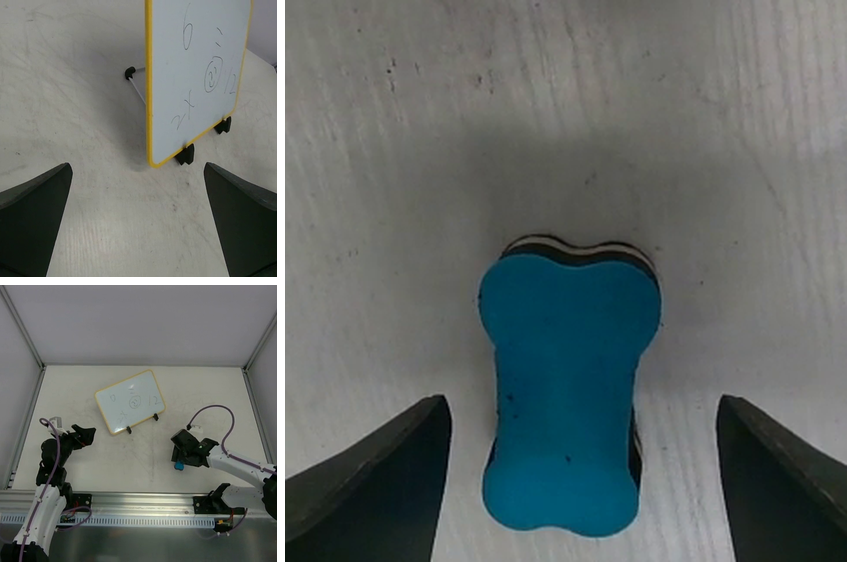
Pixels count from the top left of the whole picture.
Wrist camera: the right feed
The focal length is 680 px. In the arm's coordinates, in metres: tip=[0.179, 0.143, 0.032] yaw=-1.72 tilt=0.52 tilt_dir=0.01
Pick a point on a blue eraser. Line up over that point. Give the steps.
Blue eraser: pixel (563, 390)
Where the gripper would land: (583, 405)
Gap right in the image ≈ -0.005 m
Gap up in the image ≈ 0.003 m
Image right, in the arm's axes = (cos(yaw), sin(yaw)) = (cos(-1.72), sin(-1.72)) = (-0.149, -0.989)
Image up, in the arm's axes = (-sin(yaw), cos(yaw)) = (0.989, -0.149)
Move = gap right · image right + gap up · image up = -0.005 · (-0.149, -0.989) + 0.003 · (0.989, -0.149) = (0.004, 0.004) m
Goal = tip + move = (0.179, 0.143) + (0.004, 0.004) = (0.183, 0.147) m
Distance to move = √(0.004² + 0.004²) = 0.006 m
Lined up to begin with (within 0.02 m)? 0.006 < 0.02, so yes
